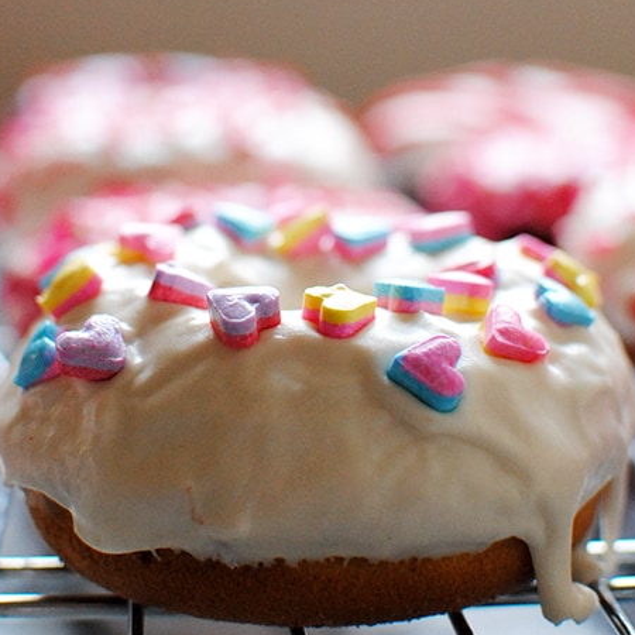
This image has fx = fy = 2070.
Depth of the glazed donut located at (x=325, y=436) from the viewer in centimeters? The camera is 26.8 centimeters from the glazed donut located at (x=325, y=436).
From this vantage point, how far off is point (x=339, y=611) in centimeters? Its depth is about 27.9 centimeters.
the depth at the pink frosted donut located at (x=225, y=236) in centimeters? It's 31.9 centimeters away.
Nearer to camera: point (x=120, y=453), or point (x=298, y=234)? It's point (x=120, y=453).
Work out how far point (x=257, y=342) is from the camera's viewpoint. Report lengths in centimeters. I'd say 27.8 centimeters.
